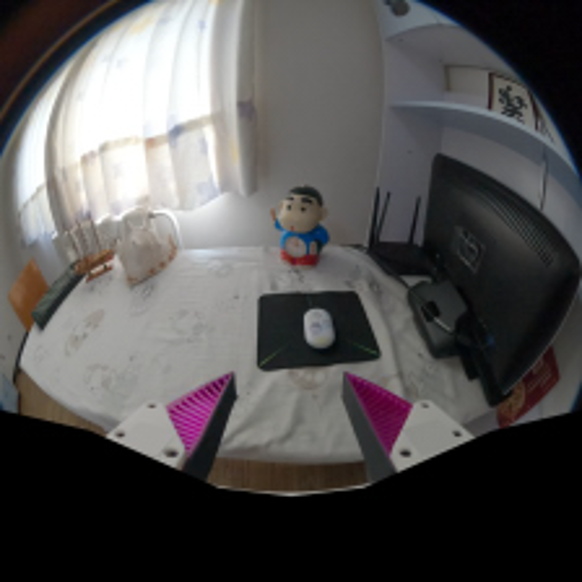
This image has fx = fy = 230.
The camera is 0.390m above the table.
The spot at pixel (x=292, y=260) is 0.017m above the table.
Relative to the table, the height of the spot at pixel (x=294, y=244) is 0.071m.
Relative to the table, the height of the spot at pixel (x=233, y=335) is 0.000m.
